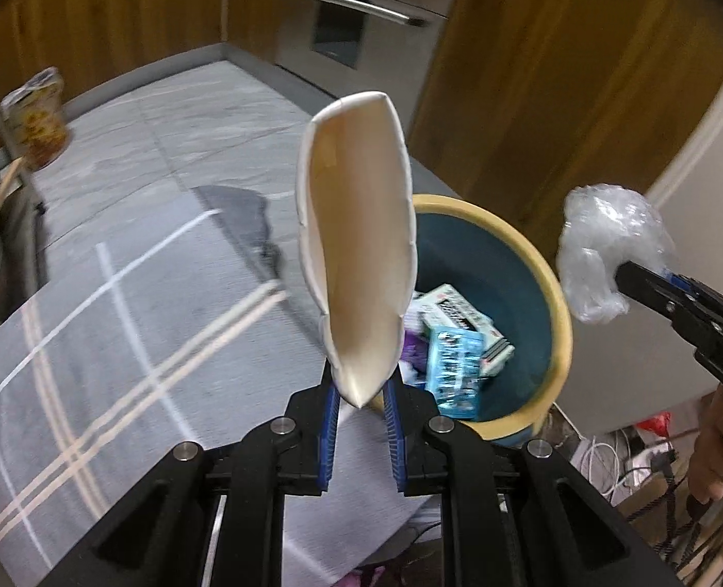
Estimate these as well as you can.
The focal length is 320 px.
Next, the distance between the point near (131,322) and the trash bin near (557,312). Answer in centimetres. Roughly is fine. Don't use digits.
Forty-three centimetres.
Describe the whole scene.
A black gripper holds a pale, elongated, hollow object above a gray cloth with white and beige stripes. Beside the cloth is a dark round bin with a yellow rim, containing some boxes and wrappers, and at the right another black gripper holds crumpled clear plastic. Wooden panels, a gray floor and a steel appliance with a handle are in the background.
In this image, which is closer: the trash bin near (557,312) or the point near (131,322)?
The point near (131,322).
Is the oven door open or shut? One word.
Shut
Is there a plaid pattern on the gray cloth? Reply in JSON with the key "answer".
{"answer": "yes"}
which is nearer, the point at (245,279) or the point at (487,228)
The point at (245,279).
